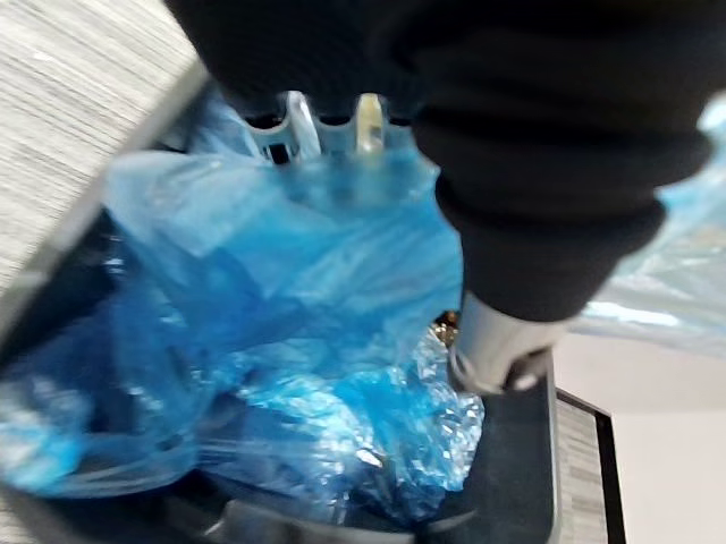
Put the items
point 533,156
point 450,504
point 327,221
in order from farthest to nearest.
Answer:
point 450,504 → point 327,221 → point 533,156

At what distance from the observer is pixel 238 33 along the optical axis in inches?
2.54

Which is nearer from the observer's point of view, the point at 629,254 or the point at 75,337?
the point at 629,254

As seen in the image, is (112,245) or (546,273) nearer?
(546,273)

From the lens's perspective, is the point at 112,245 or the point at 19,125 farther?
the point at 19,125

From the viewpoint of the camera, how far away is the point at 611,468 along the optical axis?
37.05 inches

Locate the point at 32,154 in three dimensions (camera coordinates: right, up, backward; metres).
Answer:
(-0.406, 0.151, -0.401)

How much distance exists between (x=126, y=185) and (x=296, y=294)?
0.059 m

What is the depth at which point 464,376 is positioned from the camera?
11.7 centimetres

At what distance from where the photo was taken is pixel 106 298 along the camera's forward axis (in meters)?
0.139

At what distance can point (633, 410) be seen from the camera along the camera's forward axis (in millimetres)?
909

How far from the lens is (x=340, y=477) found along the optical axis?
0.976 ft

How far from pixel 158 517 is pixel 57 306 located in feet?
0.758

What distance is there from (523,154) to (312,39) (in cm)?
4.5

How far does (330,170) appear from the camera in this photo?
9.4 cm

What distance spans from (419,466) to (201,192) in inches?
11.35

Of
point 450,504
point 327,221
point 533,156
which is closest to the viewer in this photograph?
point 533,156

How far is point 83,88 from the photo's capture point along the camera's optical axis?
455 millimetres

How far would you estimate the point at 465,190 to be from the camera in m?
0.057

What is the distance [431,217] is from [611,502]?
3.863ft

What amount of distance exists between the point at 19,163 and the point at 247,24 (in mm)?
517

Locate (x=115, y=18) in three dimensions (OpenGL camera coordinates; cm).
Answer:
(-38.8, 39.3, -50.6)

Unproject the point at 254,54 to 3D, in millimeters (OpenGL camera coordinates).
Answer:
(-24, 45, -68)
